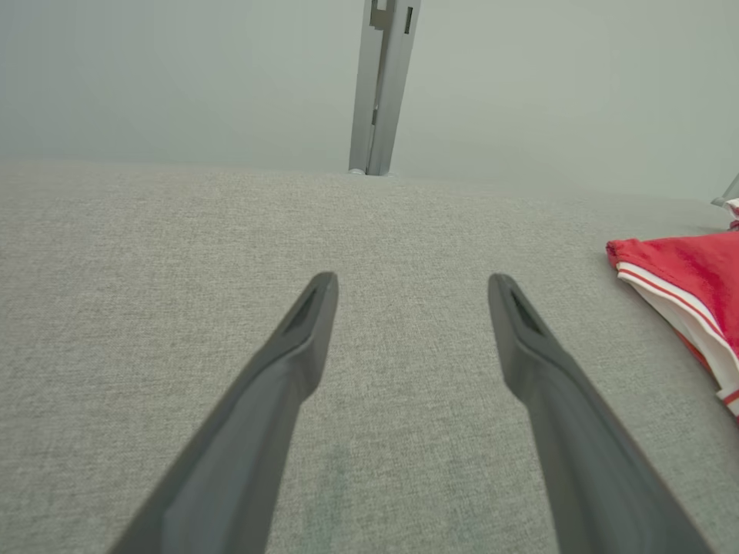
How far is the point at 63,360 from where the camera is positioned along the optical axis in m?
0.172

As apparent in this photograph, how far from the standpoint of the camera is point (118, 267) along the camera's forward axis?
0.720 ft

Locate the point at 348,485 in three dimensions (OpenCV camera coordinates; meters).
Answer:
(-0.008, 0.081, 0.148)

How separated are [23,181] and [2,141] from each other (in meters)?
0.352

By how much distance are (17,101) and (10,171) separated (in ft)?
0.992

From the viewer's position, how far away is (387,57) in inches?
22.03

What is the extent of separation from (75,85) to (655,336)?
27.11 inches

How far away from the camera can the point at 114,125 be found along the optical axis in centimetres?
53.8

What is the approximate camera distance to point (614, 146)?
2.414 ft

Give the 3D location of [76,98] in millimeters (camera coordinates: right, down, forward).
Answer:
(-388, -236, 505)

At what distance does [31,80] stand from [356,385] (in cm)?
59.5

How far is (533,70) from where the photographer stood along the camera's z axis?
1.991ft

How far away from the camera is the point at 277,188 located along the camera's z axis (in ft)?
1.043

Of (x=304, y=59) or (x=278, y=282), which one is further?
(x=304, y=59)

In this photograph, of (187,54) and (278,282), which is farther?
(187,54)

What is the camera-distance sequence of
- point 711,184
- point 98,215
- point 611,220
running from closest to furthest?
point 98,215 < point 611,220 < point 711,184

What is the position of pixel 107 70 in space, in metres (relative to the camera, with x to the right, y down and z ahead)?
(-0.340, -0.268, 0.491)

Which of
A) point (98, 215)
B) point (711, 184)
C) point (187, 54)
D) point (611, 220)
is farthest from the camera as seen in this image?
point (711, 184)

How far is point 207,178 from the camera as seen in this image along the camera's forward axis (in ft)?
1.048

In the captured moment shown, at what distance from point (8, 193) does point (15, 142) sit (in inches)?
14.34

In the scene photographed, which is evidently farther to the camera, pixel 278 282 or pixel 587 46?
pixel 587 46

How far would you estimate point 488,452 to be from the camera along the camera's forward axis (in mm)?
162

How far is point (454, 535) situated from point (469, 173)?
663 mm
